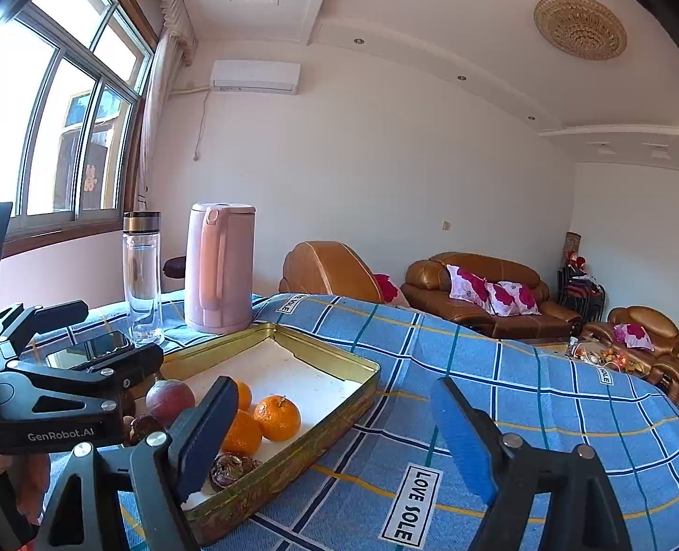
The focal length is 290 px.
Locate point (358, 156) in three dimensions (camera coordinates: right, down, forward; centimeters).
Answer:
(17.8, -112.9, 254.3)

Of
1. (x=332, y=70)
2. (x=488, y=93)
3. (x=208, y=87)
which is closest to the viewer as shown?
(x=208, y=87)

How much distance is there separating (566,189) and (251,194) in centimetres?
443.1

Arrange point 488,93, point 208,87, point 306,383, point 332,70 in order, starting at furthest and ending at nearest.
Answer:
point 488,93 → point 332,70 → point 208,87 → point 306,383

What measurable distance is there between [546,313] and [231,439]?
11.314ft

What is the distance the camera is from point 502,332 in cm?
210.5

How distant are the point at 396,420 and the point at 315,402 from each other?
0.325 ft

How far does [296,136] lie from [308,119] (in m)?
0.202

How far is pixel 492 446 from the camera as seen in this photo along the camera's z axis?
7.1 cm

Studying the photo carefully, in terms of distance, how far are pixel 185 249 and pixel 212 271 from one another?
2.295 metres

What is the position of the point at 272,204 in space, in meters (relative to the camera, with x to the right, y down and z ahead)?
(-0.589, -0.638, 2.462)

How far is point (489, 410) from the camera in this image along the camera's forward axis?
1.042 feet

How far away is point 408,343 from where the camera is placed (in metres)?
0.448

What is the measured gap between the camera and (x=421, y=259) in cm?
289.4

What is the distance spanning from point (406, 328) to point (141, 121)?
2.442m

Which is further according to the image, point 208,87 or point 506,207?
point 506,207

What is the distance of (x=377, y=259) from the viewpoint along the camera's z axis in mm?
2791

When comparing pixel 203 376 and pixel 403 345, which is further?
pixel 403 345

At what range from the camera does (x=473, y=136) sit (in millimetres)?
2770

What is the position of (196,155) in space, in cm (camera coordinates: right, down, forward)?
(-126.0, -110.8, 218.4)

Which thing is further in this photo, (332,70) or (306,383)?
(332,70)

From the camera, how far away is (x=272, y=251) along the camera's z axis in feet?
8.353

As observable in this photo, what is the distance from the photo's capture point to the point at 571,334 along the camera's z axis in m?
2.385
